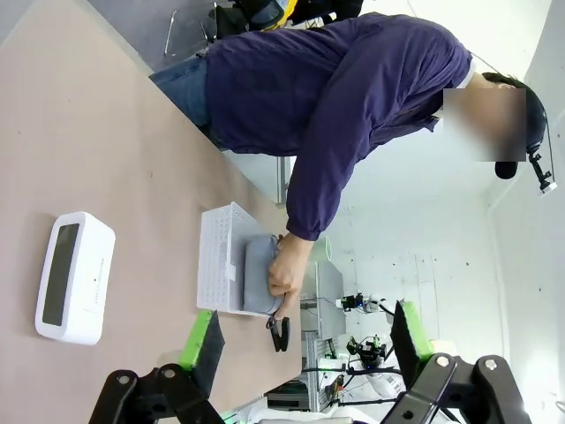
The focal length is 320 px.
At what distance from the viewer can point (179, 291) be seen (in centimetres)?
52.7

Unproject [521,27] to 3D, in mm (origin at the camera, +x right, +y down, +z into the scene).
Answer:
(1707, -1349, 1520)

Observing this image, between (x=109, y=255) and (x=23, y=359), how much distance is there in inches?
6.19

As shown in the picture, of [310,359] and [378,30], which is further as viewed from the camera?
[310,359]

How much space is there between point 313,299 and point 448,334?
163.7 cm

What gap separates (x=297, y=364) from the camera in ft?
3.542

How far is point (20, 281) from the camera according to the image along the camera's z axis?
0.250 m

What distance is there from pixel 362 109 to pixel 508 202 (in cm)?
245.9

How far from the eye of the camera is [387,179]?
299.4 cm

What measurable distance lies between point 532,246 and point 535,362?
90.4 cm

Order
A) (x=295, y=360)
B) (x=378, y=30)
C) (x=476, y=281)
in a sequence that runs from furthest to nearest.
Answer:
(x=476, y=281)
(x=295, y=360)
(x=378, y=30)

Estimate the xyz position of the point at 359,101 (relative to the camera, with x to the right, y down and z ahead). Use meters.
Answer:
(0.138, -0.206, 0.534)

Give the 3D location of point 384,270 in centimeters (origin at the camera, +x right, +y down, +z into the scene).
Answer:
(100.5, 53.1, 301.3)

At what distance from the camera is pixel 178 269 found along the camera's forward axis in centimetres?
53.6

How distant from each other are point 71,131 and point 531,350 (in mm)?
2881

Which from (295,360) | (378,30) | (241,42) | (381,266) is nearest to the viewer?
(378,30)

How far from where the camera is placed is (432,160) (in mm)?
2574

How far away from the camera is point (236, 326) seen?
2.295ft

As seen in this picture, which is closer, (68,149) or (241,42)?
(68,149)

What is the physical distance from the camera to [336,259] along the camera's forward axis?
3.262m

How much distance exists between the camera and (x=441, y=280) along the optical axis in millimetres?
2736
